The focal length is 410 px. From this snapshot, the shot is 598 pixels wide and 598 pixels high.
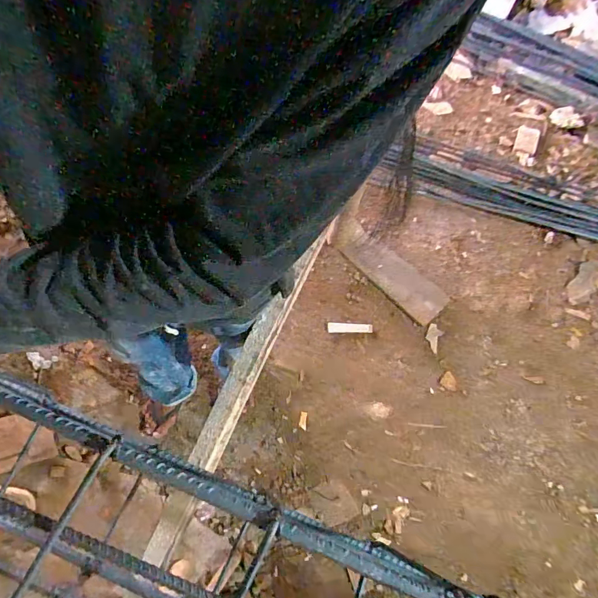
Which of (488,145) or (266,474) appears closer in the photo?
(266,474)

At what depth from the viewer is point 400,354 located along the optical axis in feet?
4.118

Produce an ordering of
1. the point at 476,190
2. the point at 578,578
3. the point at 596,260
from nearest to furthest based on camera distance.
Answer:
the point at 578,578
the point at 596,260
the point at 476,190

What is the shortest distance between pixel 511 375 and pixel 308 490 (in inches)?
28.17

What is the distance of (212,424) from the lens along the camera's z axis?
50.2 cm

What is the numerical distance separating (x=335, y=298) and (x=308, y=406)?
1.227 feet

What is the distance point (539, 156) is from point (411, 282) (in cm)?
72.6

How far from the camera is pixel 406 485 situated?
1.206m

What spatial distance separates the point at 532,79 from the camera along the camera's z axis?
1.736m

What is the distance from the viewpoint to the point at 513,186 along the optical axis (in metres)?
1.553

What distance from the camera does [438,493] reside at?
1187mm

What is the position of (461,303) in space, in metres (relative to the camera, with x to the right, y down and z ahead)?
(0.526, 0.021, 1.369)

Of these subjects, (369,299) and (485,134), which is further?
(485,134)

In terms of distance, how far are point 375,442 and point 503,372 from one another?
1.484 feet

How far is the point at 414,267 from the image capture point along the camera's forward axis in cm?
140.3

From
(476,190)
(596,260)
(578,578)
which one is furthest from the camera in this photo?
(476,190)

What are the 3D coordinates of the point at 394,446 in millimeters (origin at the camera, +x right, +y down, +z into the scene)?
(291, 455, 1226)

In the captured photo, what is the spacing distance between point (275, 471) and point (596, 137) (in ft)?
5.342

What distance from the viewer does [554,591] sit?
112.7cm

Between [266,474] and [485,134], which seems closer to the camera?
[266,474]

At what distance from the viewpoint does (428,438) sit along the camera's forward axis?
4.104 ft

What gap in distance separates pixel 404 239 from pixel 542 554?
1040mm

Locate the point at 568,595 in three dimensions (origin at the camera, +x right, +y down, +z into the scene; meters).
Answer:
(0.759, 0.837, 1.115)
